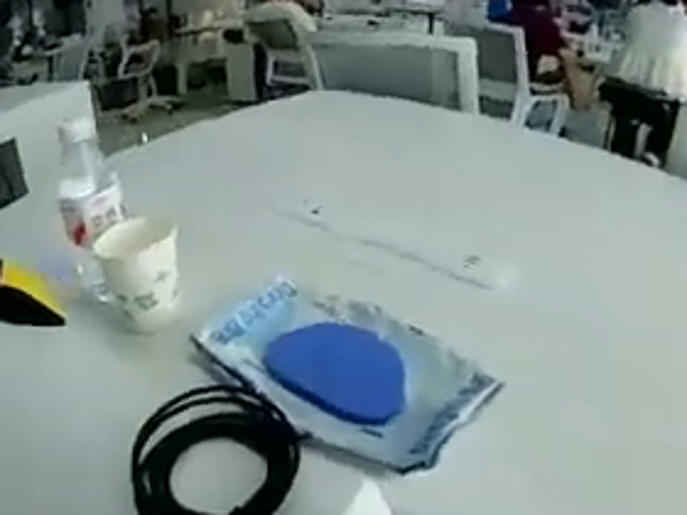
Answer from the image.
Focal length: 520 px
1. Out of pixel (126, 74) and pixel (442, 418), which is closer in?
Pixel (442, 418)
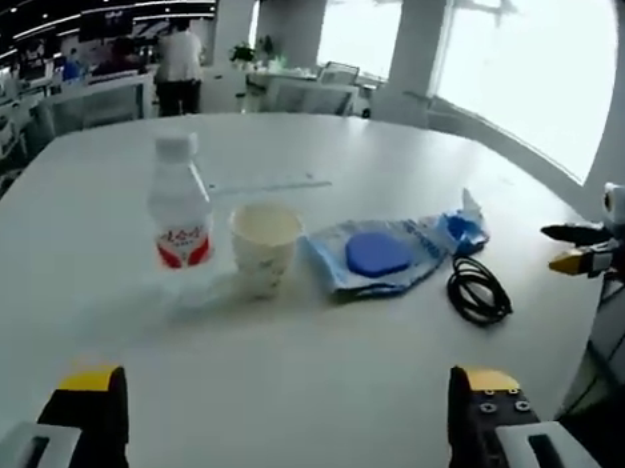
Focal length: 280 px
2. Out of pixel (183, 463) and pixel (412, 44), which is closer in?
Pixel (183, 463)
